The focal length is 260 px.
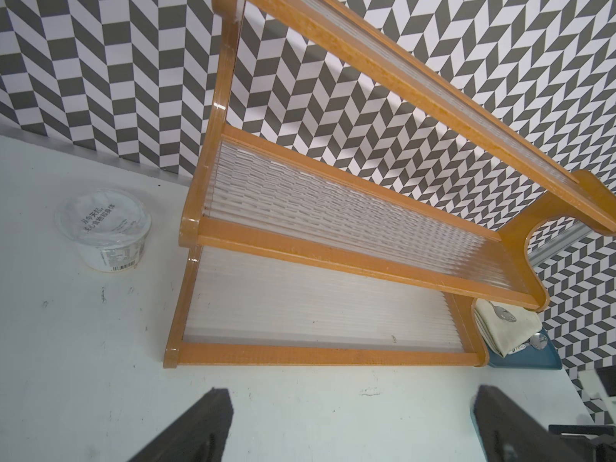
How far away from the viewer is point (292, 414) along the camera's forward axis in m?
0.295

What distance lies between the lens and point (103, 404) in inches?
9.86

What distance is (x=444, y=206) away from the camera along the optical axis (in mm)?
527

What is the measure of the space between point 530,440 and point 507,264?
17.31 inches

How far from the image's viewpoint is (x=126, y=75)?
34.1cm

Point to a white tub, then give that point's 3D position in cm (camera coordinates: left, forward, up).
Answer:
(104, 228), at (19.3, 27.4, 0.1)

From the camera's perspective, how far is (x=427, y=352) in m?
0.389

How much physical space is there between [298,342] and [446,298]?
1.114ft

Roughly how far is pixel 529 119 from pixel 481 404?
0.511 meters

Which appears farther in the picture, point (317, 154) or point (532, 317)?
point (532, 317)

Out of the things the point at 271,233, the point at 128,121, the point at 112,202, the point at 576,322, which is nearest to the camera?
the point at 271,233

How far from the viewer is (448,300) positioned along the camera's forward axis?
494mm

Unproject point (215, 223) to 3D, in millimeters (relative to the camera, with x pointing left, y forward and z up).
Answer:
(67, 202, 4)

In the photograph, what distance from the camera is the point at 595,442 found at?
0.242m

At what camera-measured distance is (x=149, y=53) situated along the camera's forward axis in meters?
0.325

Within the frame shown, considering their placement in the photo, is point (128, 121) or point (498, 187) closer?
point (128, 121)

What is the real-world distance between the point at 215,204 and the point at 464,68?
371mm

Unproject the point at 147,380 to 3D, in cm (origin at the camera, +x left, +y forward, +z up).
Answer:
(15.8, 27.0, -14.0)
